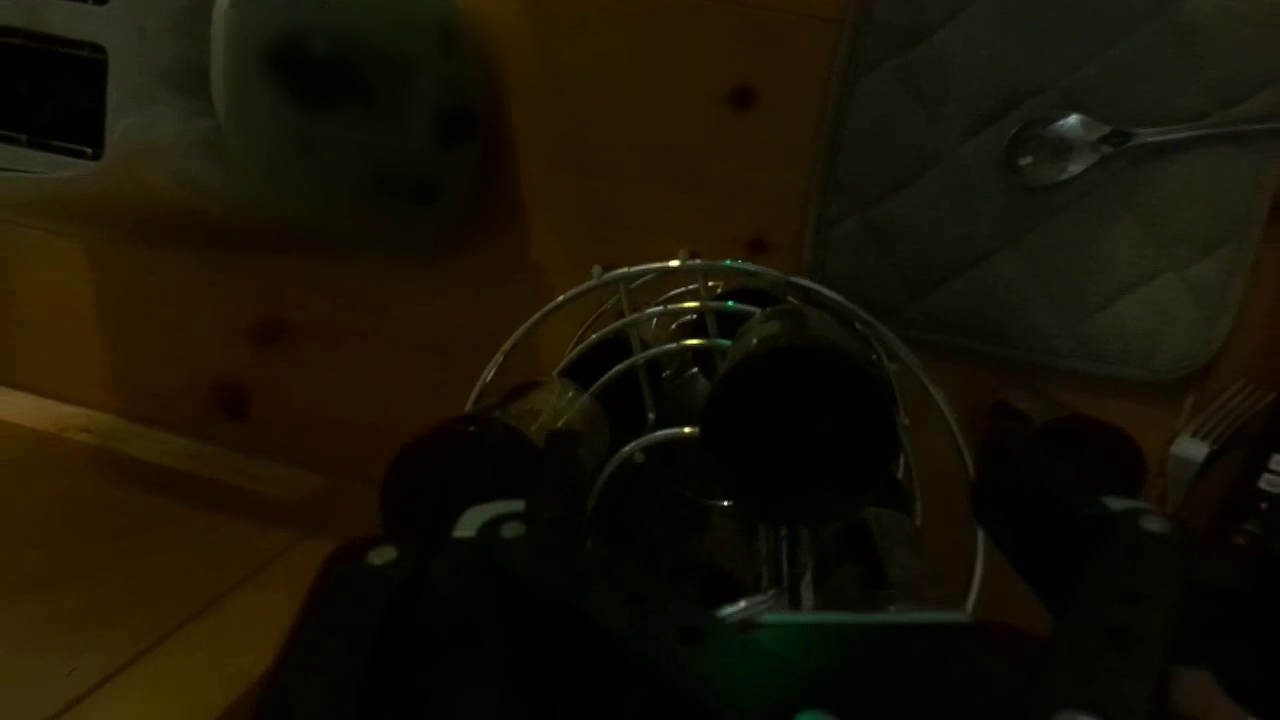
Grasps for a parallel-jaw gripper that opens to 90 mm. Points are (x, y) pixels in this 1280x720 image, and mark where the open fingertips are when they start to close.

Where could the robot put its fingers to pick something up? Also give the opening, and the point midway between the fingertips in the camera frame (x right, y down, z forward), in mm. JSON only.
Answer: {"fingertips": [[1044, 231], [1055, 70]], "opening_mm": 75, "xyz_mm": [194, -102, 352]}

